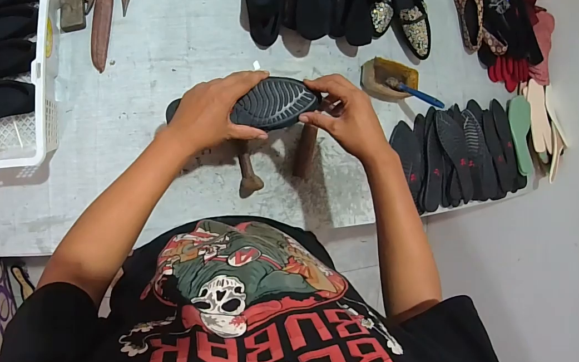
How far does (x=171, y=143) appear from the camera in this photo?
44.1 centimetres

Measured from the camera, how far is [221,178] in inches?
26.90

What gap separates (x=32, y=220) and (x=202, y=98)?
0.453 meters

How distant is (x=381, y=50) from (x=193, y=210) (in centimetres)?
58.2

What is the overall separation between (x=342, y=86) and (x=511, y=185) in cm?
79.2

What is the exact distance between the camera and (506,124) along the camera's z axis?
926 mm

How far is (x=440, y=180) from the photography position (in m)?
0.838

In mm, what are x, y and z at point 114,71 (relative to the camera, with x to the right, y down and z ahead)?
(-339, -223, 593)

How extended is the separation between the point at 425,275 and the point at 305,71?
19.30 inches

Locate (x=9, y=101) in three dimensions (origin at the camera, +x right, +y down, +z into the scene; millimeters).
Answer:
(-556, -169, 509)

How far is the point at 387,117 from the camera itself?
801mm

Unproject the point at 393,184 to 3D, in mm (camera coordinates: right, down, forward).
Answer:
(147, 5, 463)

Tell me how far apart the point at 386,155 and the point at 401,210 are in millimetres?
77

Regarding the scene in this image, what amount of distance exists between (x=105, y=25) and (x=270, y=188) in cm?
48.6

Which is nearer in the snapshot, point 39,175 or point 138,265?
point 138,265

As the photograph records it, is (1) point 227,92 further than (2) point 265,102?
No

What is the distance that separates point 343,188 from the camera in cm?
77.4

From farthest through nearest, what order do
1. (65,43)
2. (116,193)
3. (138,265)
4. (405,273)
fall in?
(65,43) → (138,265) → (405,273) → (116,193)

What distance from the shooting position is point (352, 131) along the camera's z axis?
1.572 feet

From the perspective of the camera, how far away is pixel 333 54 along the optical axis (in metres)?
0.746

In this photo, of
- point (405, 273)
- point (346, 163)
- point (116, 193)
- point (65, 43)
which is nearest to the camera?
point (116, 193)

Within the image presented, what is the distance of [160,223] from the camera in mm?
668

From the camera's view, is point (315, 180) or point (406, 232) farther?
point (315, 180)
